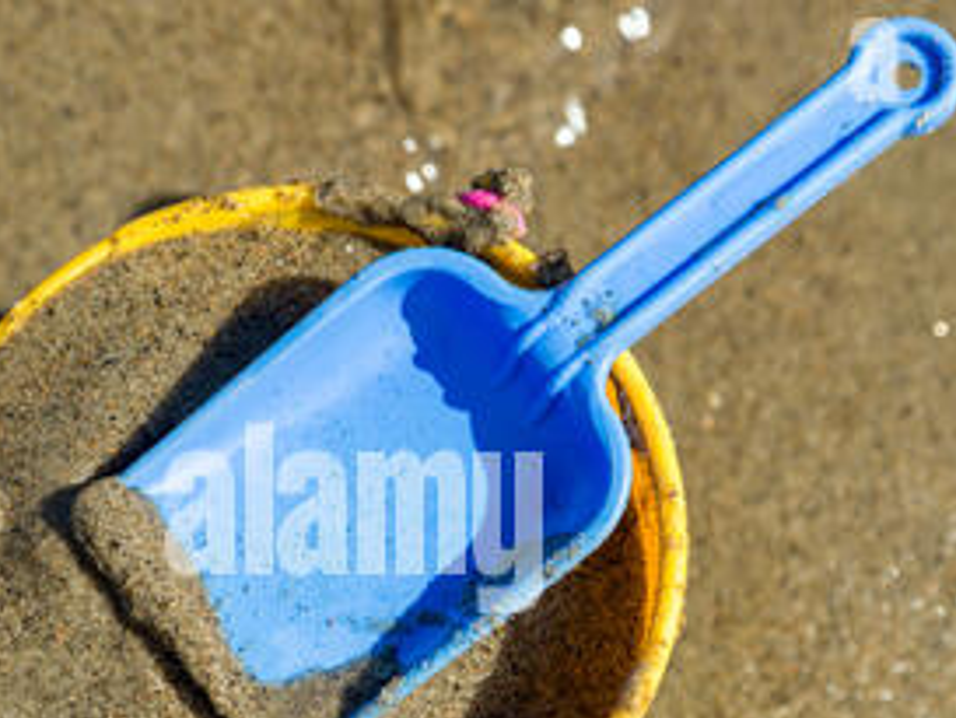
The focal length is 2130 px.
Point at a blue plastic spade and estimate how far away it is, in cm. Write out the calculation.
Pixel: (478, 411)
Opposite edges: (218, 621), (947, 40)
Span in pixels = √((947 − 218)² + (621 − 40)²) = 932 px
Actual span ≈ 20.5 cm
Depth = focal length × actual span ÷ span in pixels = 2130 × 20.5 ÷ 932 = 46.9 cm
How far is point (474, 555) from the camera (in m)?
0.472
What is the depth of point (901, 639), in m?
0.551
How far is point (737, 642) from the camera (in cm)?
55.1
